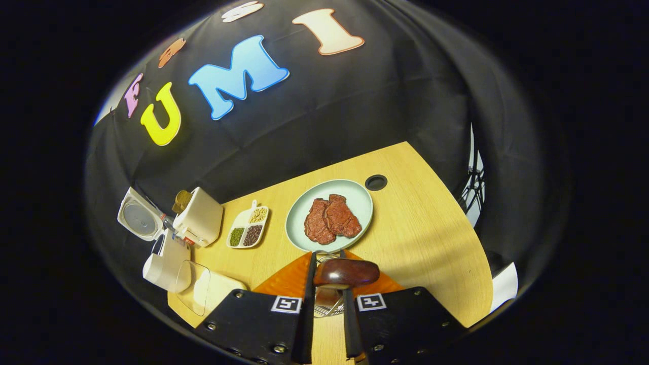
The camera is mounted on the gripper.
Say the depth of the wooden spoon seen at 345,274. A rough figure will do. The z-distance from the camera to the wooden spoon seen at 345,274 is 3 inches.
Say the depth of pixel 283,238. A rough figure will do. The z-distance from the camera to pixel 283,238 is 14 inches.
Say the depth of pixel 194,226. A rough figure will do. The z-distance from the camera to pixel 194,226 is 16 inches.
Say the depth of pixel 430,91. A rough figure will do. The z-distance from the camera to pixel 430,91 is 15 inches.
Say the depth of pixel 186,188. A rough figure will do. The z-distance from the camera to pixel 186,188 is 25 inches.
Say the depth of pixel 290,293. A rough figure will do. The z-distance from the camera to pixel 290,293 is 3 inches.
